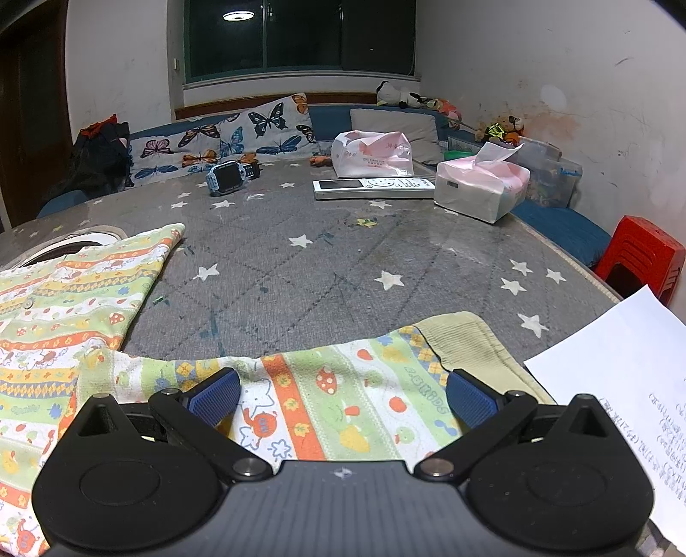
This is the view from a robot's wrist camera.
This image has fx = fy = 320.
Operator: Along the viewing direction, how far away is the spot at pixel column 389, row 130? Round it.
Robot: Approx. 1.84 m.
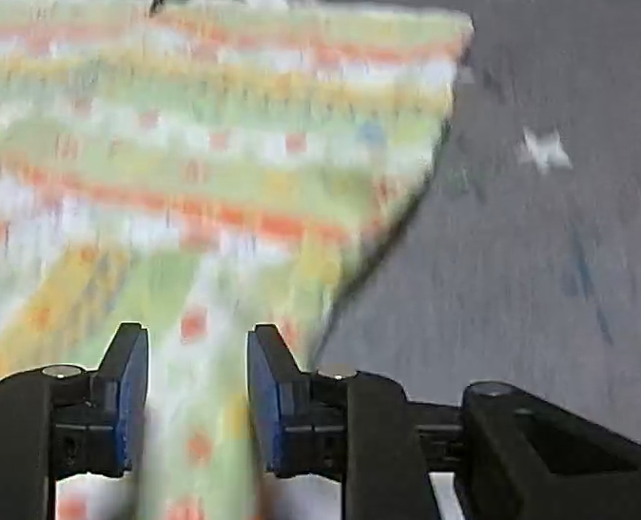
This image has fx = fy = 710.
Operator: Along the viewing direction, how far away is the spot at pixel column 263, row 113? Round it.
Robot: Approx. 0.30 m.
